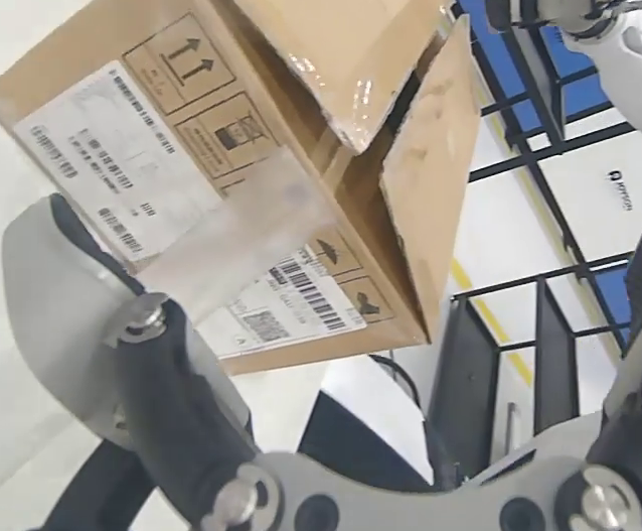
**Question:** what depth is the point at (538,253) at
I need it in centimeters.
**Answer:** approx. 313.7 cm

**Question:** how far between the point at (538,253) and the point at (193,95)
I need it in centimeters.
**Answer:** approx. 329.2 cm

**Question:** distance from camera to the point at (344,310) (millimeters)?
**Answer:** approx. 290 mm

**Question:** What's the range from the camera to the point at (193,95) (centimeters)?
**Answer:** approx. 22.6 cm

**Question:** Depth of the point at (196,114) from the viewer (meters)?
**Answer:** approx. 0.233 m

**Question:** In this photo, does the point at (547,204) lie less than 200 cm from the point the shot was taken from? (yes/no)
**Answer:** no

